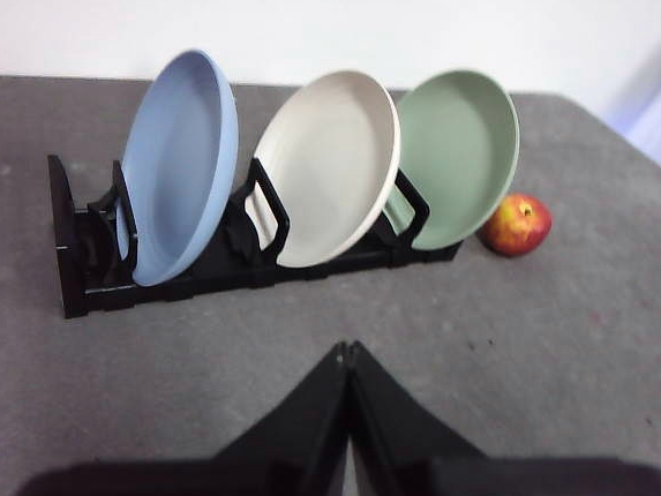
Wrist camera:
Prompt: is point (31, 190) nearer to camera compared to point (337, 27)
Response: Yes

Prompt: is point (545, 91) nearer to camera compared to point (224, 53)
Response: No

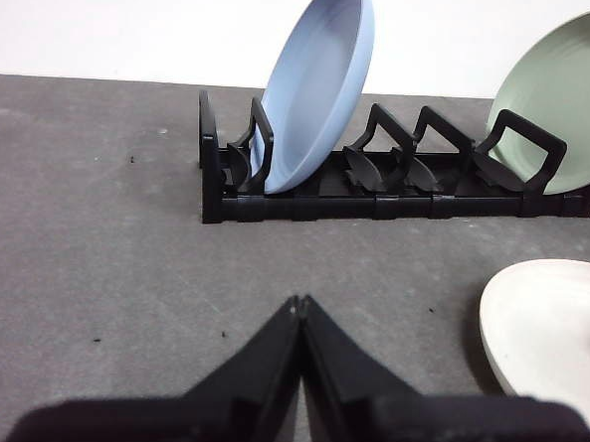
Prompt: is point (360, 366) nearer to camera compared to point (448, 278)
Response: Yes

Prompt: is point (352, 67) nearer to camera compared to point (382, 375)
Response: No

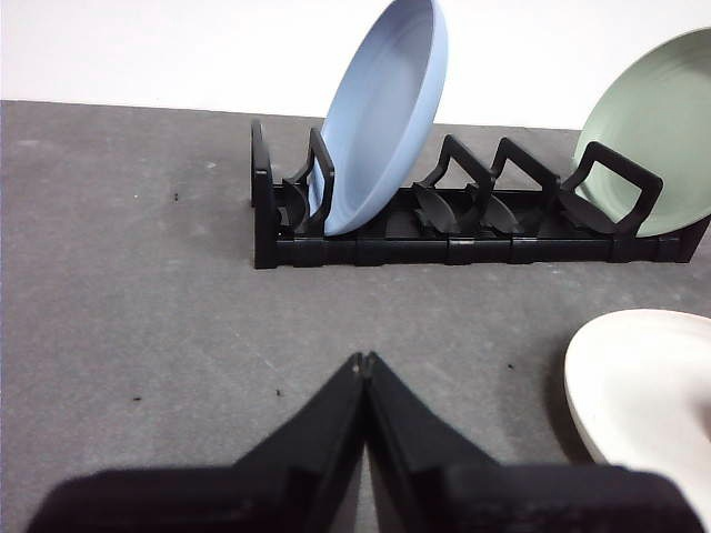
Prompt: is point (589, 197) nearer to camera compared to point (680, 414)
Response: No

